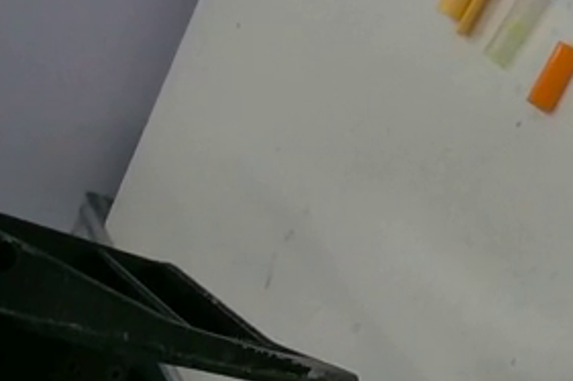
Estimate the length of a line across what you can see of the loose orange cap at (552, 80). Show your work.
Physical span ≈ 3.0 cm
Opposite edges: (538, 107), (571, 46)
Span in pixels = √((571 - 538)² + (107 - 46)²) = 69 px
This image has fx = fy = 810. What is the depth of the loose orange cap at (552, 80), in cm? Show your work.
Distance from the camera = focal length · physical span / span in pixels = 810 · 3.0 / 69 = 35.2 cm
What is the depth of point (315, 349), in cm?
48.0
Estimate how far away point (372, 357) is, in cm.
44.2
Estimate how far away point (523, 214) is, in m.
0.38
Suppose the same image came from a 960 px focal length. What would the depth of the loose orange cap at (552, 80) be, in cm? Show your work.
Distance from the camera = focal length · physical span / span in pixels = 960 · 3.0 / 69 = 41.7 cm
